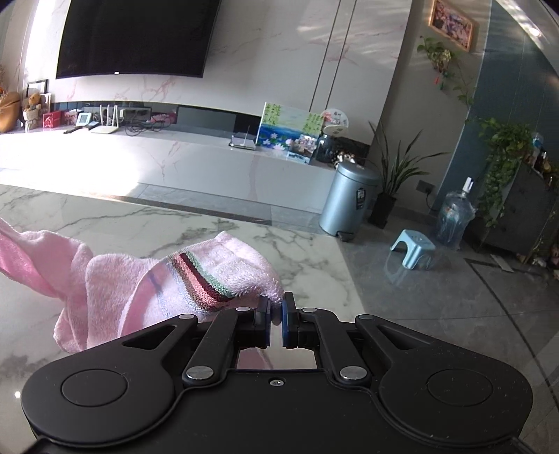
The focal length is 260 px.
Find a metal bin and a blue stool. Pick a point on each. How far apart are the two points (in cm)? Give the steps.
Metal bin: at (349, 199), depth ≈ 135.7 cm
Blue stool: at (412, 248), depth ≈ 135.3 cm
Difference across the image ≈ 46.8 cm
Depth difference = 135.7 − 135.3 = 0.4 cm
Distance = √(difference across the image² + depth difference²) = √(46.8² + 0.4²) = 46.8 cm
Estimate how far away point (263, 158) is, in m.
1.456
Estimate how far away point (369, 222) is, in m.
1.757
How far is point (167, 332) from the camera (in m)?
0.079
